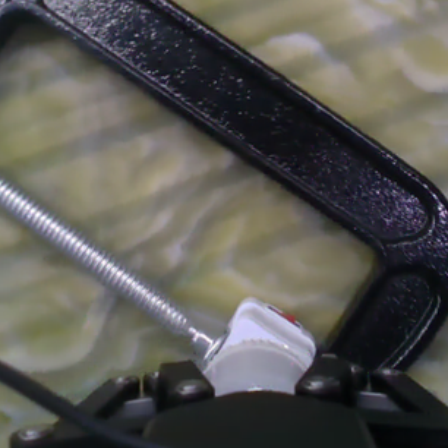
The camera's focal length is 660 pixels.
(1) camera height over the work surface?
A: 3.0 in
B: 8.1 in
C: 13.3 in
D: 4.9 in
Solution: C
